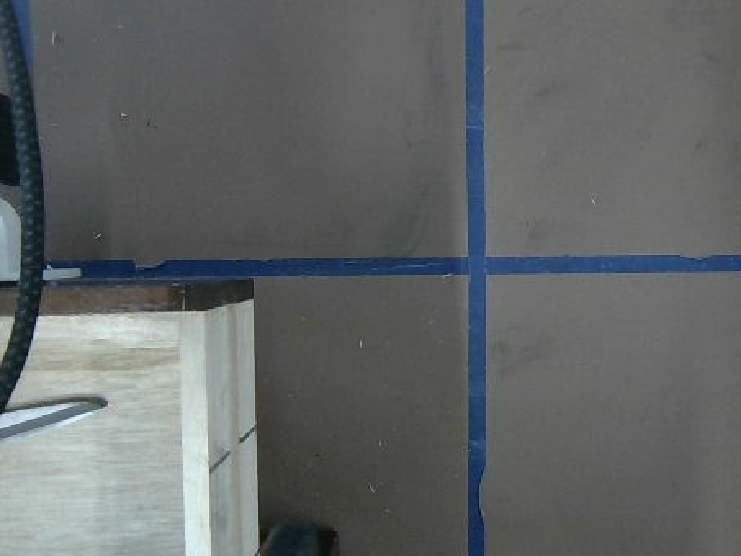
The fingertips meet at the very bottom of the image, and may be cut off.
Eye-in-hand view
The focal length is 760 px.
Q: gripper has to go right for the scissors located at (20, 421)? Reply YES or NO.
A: NO
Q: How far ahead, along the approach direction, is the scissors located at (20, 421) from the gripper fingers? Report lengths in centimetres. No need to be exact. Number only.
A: 14
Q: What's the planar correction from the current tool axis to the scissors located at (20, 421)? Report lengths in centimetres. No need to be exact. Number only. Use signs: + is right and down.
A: -20, 2
